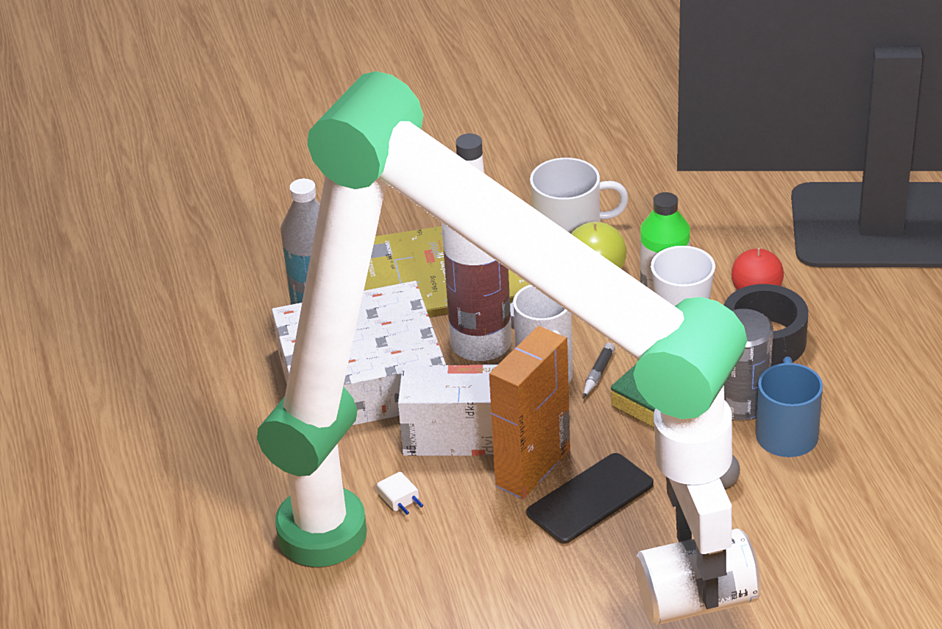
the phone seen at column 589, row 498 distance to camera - 2.36 m
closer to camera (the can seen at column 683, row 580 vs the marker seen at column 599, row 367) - the can
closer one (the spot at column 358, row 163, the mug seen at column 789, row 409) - the spot at column 358, row 163
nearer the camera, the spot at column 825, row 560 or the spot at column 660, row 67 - the spot at column 825, row 560
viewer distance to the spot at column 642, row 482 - 2.38 m
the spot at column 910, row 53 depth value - 2.52 m
